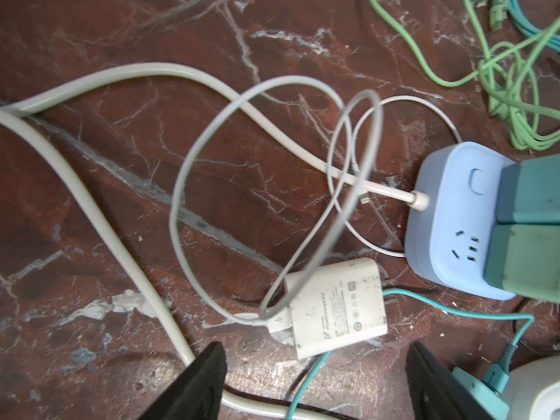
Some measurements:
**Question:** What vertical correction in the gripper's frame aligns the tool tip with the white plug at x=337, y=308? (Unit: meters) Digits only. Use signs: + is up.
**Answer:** -0.027

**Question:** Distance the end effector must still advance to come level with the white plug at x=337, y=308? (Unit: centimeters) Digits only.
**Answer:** 5.0

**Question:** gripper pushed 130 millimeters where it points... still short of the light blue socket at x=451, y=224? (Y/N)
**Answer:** N.

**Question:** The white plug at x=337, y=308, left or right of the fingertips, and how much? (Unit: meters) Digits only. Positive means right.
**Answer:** 0.014

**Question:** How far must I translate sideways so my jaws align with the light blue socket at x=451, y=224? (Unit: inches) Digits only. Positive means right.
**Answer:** 3.7

